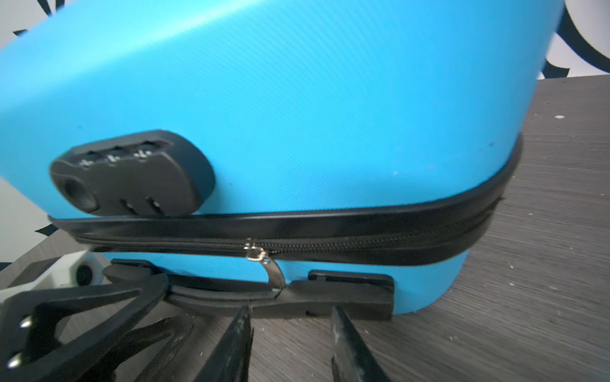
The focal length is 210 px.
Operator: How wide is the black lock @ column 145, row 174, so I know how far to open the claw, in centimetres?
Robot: About 3.5 cm
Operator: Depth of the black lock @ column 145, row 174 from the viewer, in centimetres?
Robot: About 8.2 cm
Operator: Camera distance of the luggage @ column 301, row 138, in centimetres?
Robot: About 7.3 cm
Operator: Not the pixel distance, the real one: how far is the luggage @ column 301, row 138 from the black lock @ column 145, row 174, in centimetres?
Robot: About 6.1 cm
